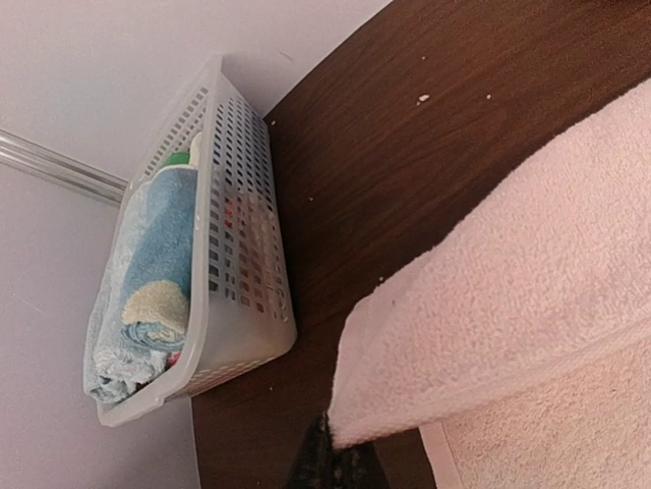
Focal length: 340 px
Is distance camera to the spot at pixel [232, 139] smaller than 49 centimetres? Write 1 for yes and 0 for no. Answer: 1
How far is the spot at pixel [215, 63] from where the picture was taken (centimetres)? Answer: ~31.1 centimetres
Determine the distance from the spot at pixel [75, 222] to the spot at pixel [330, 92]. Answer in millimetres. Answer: ~385 millimetres
